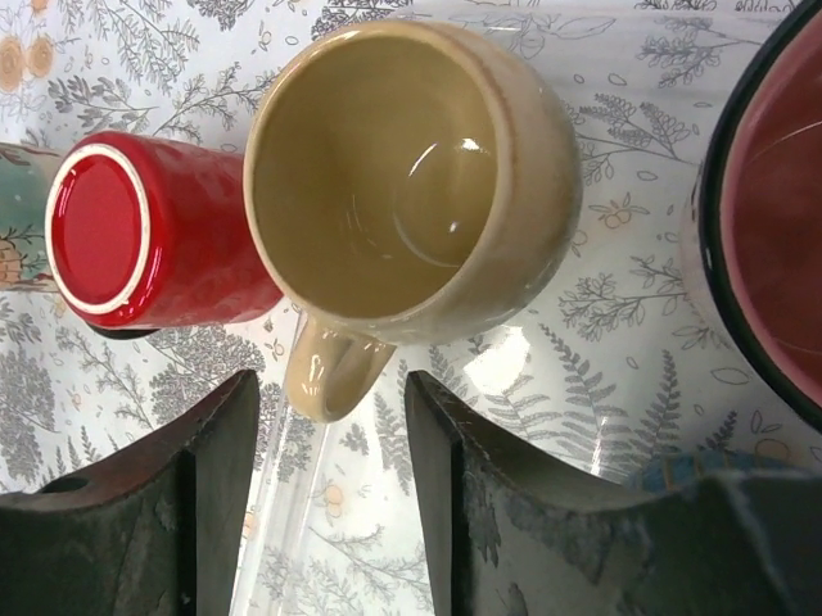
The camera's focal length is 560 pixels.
**Question:** Cropping steadily from the left border, which object starts losing pixels first: the handle or the red mug at (157, 266)?
(A) the red mug
(B) the handle
**Answer:** (A) the red mug

**Question:** If a cover slid in from the right edge of the image, would the handle be hidden before or after the red mug at (157, 266)?
(A) after
(B) before
**Answer:** (B) before

